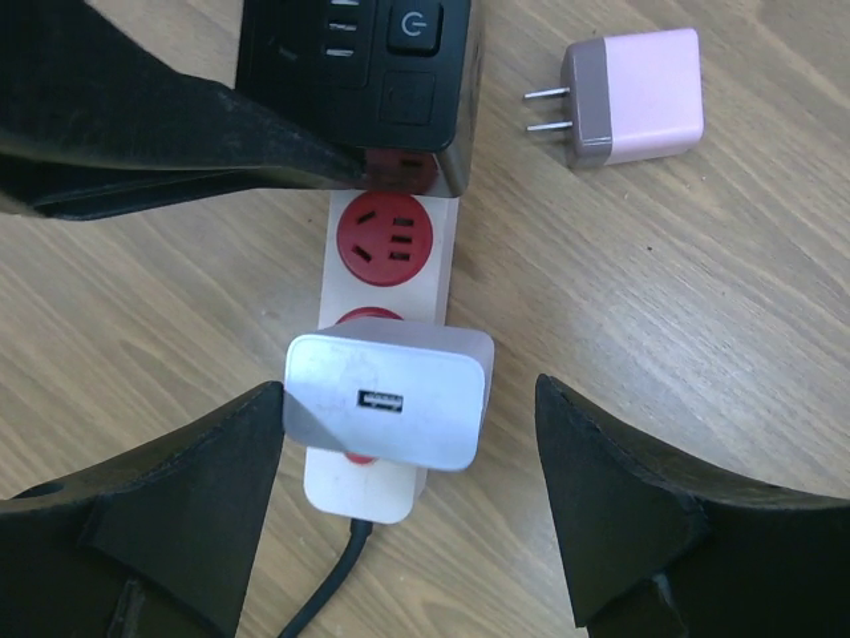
<question>Sweeping a ruler's edge top-to-bottom across the picture, which object does it meet first, the pink adapter or the white power strip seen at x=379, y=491?</question>
<answer>The pink adapter</answer>
<question>Suppose the pink adapter were carried across to the other side of the gripper. Would the gripper then be to the right of it, as the camera sees it?</question>
<answer>Yes</answer>
<question>Would a stick that only spans the distance from the camera to the white charger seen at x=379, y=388 be long enough to touch the white power strip from the camera?</question>
<answer>No</answer>
<question>If the box drawn around the pink adapter is expanded until it covers the white power strip too, which vertical edge of the box stays where it was, the left or right one?</question>
<answer>Right</answer>
